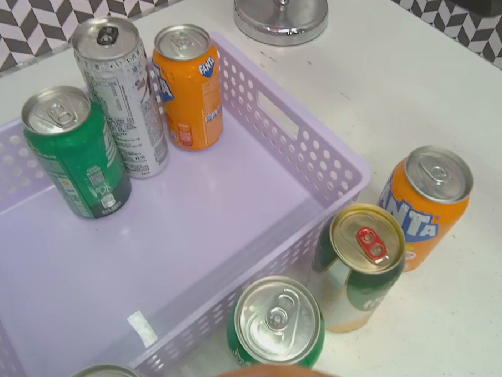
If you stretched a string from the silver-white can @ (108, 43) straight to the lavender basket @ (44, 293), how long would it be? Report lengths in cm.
22.4 centimeters.
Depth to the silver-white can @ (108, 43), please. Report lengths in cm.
31.3 centimeters.
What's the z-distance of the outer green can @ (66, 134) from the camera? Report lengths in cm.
30.7 centimeters.
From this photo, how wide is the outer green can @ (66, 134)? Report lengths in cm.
6.2 centimeters.
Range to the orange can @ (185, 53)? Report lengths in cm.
36.2 centimeters.
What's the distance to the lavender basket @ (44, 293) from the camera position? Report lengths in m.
0.355 meters.
